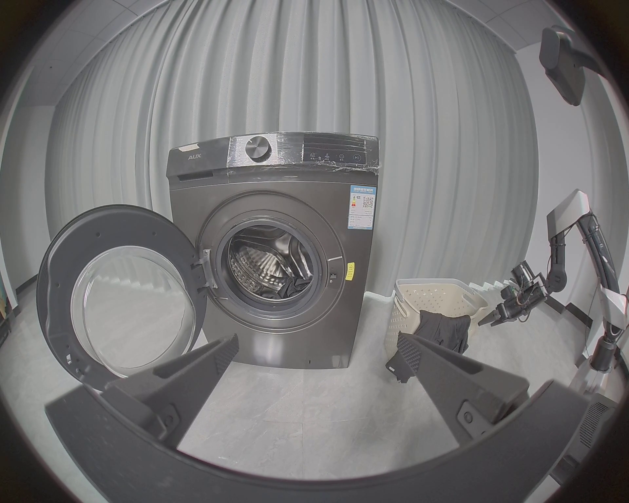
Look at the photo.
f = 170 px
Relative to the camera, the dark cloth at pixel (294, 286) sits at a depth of 27.7 in.
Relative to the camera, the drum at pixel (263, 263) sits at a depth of 30.7 in.
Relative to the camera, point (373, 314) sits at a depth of 39.6 in.
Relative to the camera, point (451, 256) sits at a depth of 43.2 in.
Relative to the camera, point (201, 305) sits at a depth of 17.7 in.
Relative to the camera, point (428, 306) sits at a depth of 29.1 in.
